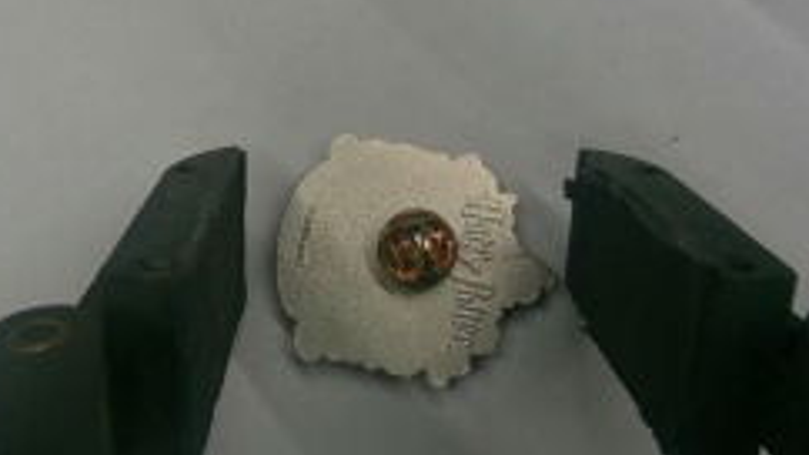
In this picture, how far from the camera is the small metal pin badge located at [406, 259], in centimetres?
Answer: 10.5 centimetres.
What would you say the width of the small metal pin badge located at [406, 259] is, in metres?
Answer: 0.041 metres.
